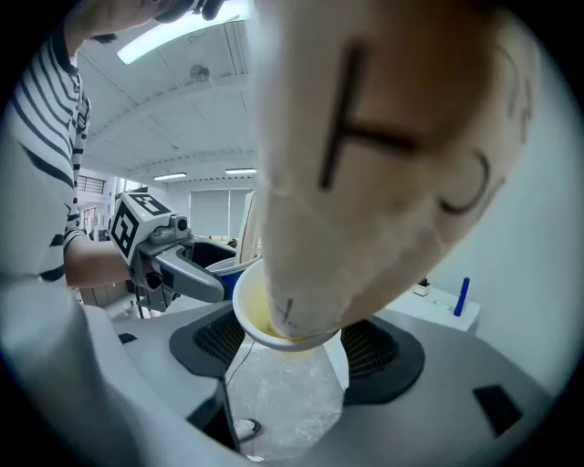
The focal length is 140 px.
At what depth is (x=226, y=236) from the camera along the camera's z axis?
4859 mm

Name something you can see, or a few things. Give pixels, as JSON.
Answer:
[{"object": "blue bottle", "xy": [462, 299]}, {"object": "yellow cup", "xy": [253, 306]}]

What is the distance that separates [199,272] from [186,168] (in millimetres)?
4387

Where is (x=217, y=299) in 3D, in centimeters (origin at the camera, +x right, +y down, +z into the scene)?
(-7.2, 6.5, 11.4)

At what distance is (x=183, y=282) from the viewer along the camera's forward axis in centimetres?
10.9

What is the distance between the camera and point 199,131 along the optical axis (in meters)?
1.934

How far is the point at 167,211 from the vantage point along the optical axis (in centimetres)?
16.4

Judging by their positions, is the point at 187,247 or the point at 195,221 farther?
the point at 195,221

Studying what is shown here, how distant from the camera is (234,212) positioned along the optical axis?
467.3cm

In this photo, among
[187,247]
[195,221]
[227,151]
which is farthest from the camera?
[195,221]

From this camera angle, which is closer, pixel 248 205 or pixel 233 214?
pixel 248 205

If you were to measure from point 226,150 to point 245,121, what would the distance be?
1.089 meters

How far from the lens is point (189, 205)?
4418mm

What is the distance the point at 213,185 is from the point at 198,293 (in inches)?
209.45

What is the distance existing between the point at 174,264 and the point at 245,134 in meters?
2.952

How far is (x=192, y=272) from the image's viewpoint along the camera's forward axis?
11.4 cm

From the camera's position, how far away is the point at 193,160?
276.1 centimetres

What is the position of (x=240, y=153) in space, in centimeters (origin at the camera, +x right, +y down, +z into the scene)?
(-122.6, -184.1, 286.2)
